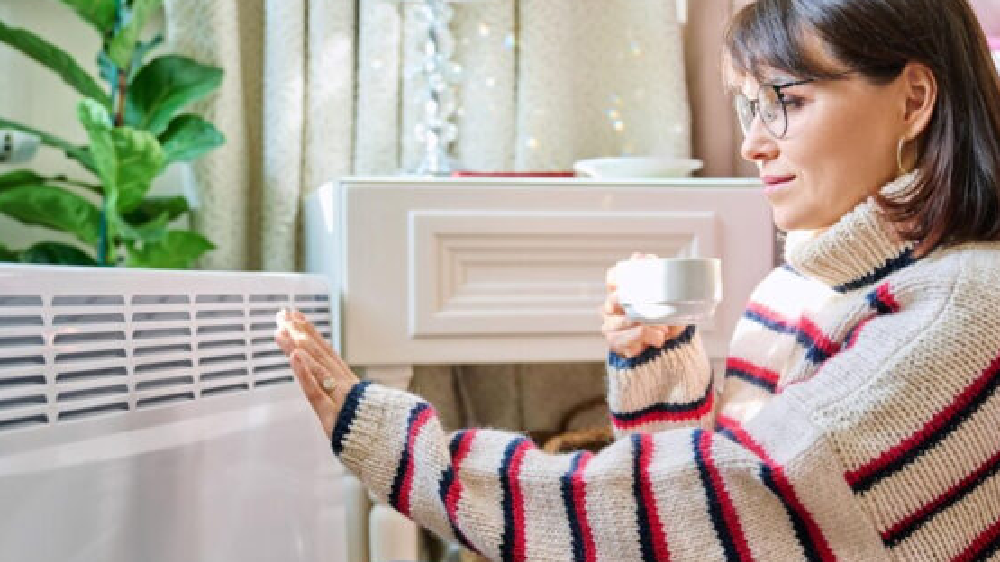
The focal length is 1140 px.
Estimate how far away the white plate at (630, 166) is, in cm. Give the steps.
Endpoints: (572, 167), (701, 167)
Real size ≈ 17.9 cm
Apparent size = 701 − 572 = 129 px
Distance from the camera = focal length × real size / apparent size = 1140 × 17.9 / 129 = 158.2 cm
